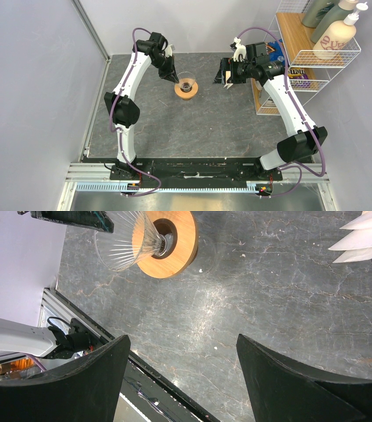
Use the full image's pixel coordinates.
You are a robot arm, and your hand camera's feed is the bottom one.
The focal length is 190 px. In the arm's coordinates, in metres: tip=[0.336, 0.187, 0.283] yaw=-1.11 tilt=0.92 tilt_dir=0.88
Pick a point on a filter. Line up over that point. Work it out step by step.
Filter: pixel (356, 239)
Where the gripper would land: (246, 317)
Gap right in the image ≈ 0.160 m
Gap up in the image ≈ 0.120 m
Image right, in the arm's axes = (cos(yaw), sin(yaw)) = (cos(-1.11), sin(-1.11)) = (0.445, -0.896)
Image up, in the arm's axes = (-sin(yaw), cos(yaw)) = (0.896, 0.445)
Move = gap right × image right + gap up × image up = 0.160 × (0.445, -0.896) + 0.120 × (0.896, 0.445) = (0.179, -0.090) m
Goal = tip + move = (0.336, 0.187) + (0.179, -0.090) = (0.515, 0.097) m
Length of the move = √(0.179² + (-0.090)²) = 0.200 m
Lined up before the move (within 0.02 m)? 0.200 ≥ 0.02, so no
